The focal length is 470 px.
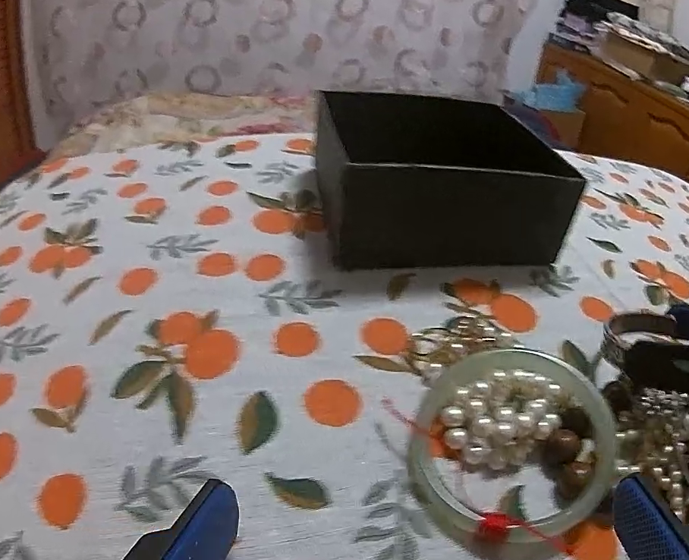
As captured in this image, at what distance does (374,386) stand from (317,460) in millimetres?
40

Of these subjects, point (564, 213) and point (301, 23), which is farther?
point (301, 23)

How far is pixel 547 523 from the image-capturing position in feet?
0.384

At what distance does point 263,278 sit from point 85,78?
213.7 cm

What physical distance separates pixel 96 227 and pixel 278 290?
137 mm

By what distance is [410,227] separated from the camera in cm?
22.0

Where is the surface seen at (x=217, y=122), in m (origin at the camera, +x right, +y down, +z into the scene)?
(-0.364, -0.443, 1.228)

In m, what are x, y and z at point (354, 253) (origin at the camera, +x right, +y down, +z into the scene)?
(0.005, -0.013, 0.225)

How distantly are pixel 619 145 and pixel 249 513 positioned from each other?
194.3 cm

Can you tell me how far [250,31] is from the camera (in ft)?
5.970

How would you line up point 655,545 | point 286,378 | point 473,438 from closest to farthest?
point 655,545
point 473,438
point 286,378

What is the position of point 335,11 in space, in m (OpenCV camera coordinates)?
(-0.091, -1.192, 1.831)

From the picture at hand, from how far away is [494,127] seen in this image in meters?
0.310

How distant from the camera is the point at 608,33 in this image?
1.575m

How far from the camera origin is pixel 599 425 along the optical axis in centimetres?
13.8

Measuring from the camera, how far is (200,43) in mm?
1802

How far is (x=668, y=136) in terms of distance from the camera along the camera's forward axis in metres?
1.340

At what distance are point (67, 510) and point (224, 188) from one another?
219 millimetres

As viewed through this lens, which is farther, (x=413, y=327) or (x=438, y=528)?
(x=413, y=327)

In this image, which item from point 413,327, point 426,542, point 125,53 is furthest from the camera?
point 125,53

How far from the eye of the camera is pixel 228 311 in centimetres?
20.5

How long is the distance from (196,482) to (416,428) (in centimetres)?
7.9

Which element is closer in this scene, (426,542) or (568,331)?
(426,542)
